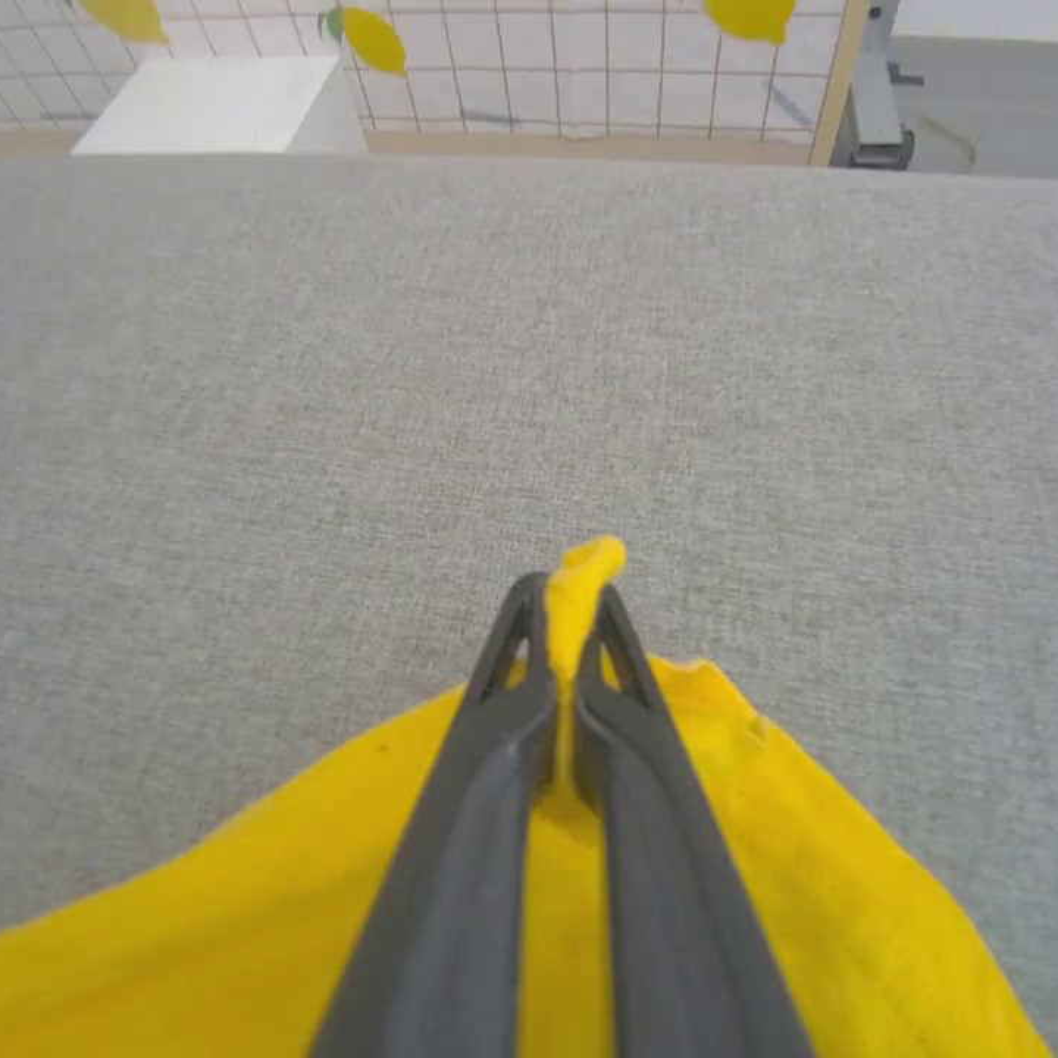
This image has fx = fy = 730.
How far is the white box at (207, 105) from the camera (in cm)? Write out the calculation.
Real size ≈ 23.8 cm
Opposite edges: (107, 106), (351, 105)
Size in pixels = √((351 - 107)² + (106 - 105)²) = 244 px
Depth = focal length × real size / size in pixels = 730 × 23.8 / 244 = 71.2 cm
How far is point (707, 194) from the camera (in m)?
0.218
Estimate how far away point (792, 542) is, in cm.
14.7
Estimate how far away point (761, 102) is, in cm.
64.9
